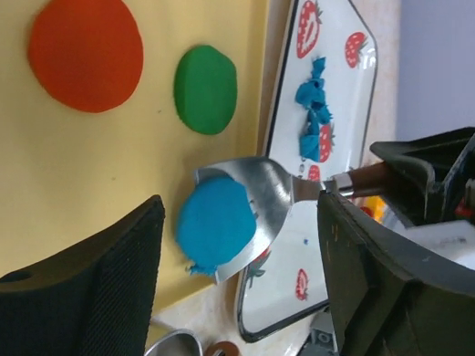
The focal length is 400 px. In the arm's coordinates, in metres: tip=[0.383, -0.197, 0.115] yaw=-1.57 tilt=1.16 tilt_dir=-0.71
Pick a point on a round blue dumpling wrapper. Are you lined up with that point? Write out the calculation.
Round blue dumpling wrapper: pixel (216, 219)
Where the gripper would land, going straight down: (93, 178)
Gap right in the image ≈ 0.076 m
Gap up in the image ≈ -0.036 m
Image right, in the arm's axes = (cos(yaw), sin(yaw)) = (cos(-1.57), sin(-1.57)) = (0.001, -1.000)
Image up, in the arm's axes = (-sin(yaw), cos(yaw)) = (1.000, 0.001)
Move = gap right × image right + gap up × image up = 0.076 × (0.001, -1.000) + (-0.036) × (1.000, 0.001) = (-0.036, -0.076) m
Goal = tip + move = (0.383, -0.197) + (-0.036, -0.076) = (0.347, -0.273) m
Distance to move = √((-0.036)² + (-0.076)²) = 0.084 m
Lined up (within 0.02 m)? 0.084 ≥ 0.02, so no
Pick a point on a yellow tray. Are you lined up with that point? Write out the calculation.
Yellow tray: pixel (23, 172)
Where the gripper would land, going straight down: (93, 178)
Gap right in the image ≈ -0.035 m
Gap up in the image ≈ 0.008 m
Image right, in the arm's axes = (cos(yaw), sin(yaw)) = (cos(-1.57), sin(-1.57)) = (0.001, -1.000)
Image up, in the arm's axes = (-sin(yaw), cos(yaw)) = (1.000, 0.001)
Move = gap right × image right + gap up × image up = -0.035 × (0.001, -1.000) + 0.008 × (1.000, 0.001) = (0.008, 0.035) m
Goal = tip + move = (0.383, -0.197) + (0.008, 0.035) = (0.391, -0.162) m
Distance to move = √(0.008² + 0.035²) = 0.036 m
Lined up (within 0.02 m)? 0.036 ≥ 0.02, so no
